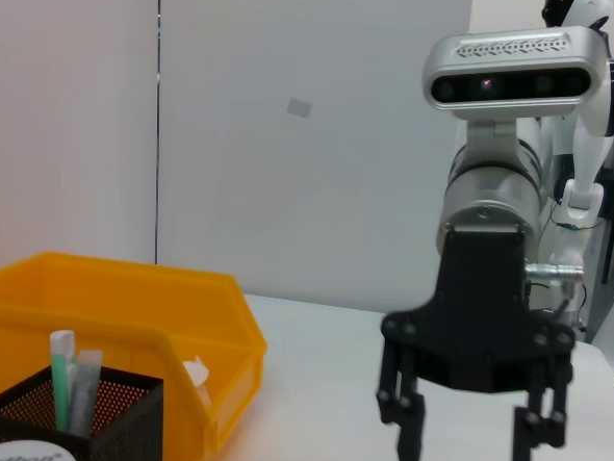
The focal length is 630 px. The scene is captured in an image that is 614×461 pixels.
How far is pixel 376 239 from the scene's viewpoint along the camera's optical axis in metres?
0.86

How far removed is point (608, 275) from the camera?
198.0cm

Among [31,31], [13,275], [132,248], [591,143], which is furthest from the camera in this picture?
[591,143]

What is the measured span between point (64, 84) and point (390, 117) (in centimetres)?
39.6

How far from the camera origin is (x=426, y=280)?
0.85m

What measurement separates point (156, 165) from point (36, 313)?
0.48 metres

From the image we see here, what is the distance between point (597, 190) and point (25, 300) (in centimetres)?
164.7

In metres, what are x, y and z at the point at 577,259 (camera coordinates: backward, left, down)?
(-1.814, -0.756, 0.082)

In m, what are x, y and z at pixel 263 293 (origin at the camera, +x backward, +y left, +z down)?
(-0.899, 0.062, 0.091)

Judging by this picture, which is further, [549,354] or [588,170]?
[588,170]

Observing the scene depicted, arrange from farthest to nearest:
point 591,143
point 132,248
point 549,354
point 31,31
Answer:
1. point 591,143
2. point 132,248
3. point 31,31
4. point 549,354

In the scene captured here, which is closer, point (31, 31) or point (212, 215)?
point (31, 31)

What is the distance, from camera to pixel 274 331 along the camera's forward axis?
75.5 cm

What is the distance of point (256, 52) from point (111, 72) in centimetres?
19.3

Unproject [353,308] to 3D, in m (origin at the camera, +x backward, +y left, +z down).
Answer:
(-0.879, -0.064, 0.109)

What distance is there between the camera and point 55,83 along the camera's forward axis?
64.1cm

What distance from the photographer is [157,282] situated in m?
0.55

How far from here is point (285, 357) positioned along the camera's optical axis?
681mm

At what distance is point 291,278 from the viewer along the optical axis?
0.89 m

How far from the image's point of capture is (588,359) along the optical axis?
734mm

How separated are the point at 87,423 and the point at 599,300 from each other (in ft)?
6.33

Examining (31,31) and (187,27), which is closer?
(31,31)

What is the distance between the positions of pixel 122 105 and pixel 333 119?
0.27 m
